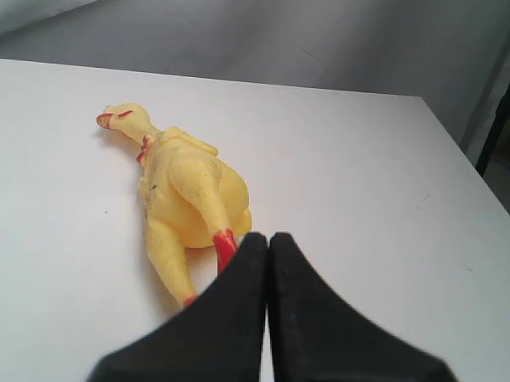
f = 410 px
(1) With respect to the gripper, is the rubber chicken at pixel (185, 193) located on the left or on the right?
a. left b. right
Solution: a.
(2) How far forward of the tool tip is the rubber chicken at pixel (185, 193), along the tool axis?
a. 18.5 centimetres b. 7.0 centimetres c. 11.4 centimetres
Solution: a.
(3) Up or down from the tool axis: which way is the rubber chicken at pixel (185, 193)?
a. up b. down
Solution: b.
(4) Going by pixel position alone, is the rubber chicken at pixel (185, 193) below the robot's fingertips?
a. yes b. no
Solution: b.
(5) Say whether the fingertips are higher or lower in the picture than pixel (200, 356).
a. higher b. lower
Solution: a.
